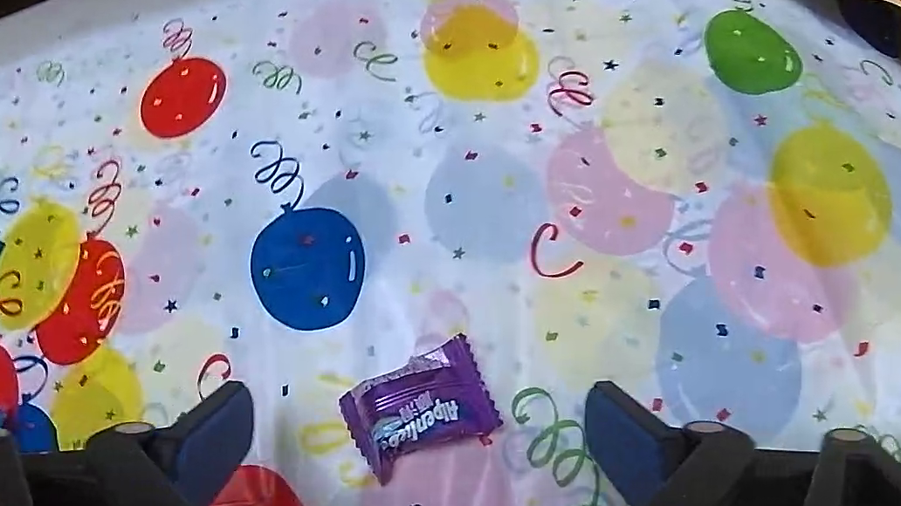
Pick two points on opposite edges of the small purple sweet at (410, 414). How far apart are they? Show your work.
Real size ≈ 3.7 cm
Edge pixels: (355, 441), (482, 380)
Size in pixels = √((482 − 355)² + (441 − 380)²) = 141 px
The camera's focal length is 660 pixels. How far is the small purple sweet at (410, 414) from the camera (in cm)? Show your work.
Distance from the camera = focal length × real size ÷ size in pixels = 660 × 3.7 ÷ 141 = 17.3 cm
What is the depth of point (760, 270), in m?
0.173
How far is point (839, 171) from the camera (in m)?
0.178
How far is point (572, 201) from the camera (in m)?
0.200
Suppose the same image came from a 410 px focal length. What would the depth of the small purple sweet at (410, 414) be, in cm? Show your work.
Distance from the camera = focal length × real size ÷ size in pixels = 410 × 3.7 ÷ 141 = 10.8 cm
